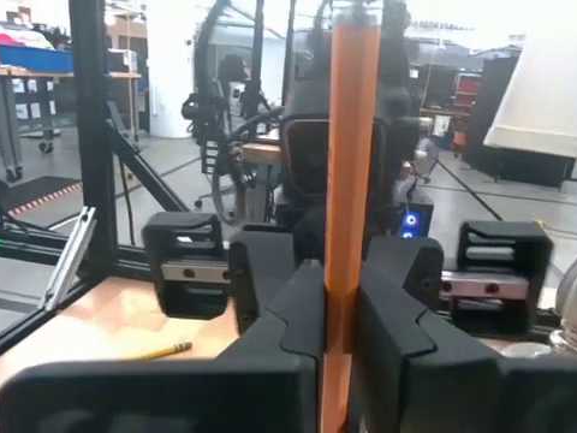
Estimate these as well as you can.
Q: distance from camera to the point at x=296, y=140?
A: About 0.16 metres.
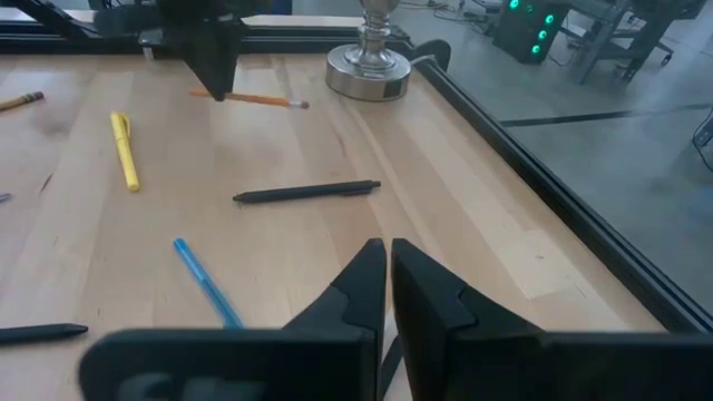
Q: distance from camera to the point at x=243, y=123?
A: About 0.43 metres.
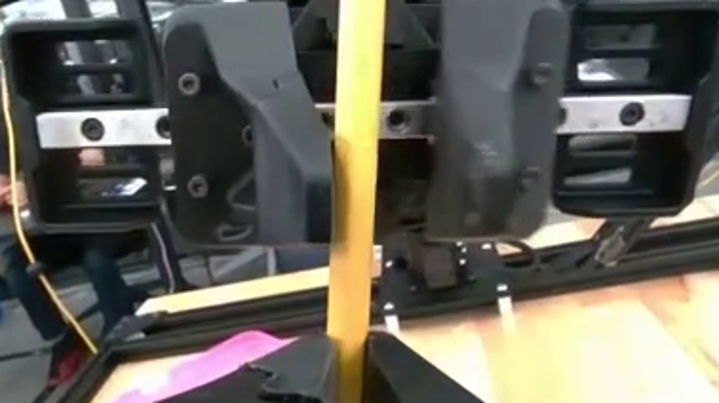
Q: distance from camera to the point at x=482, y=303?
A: About 0.60 metres.
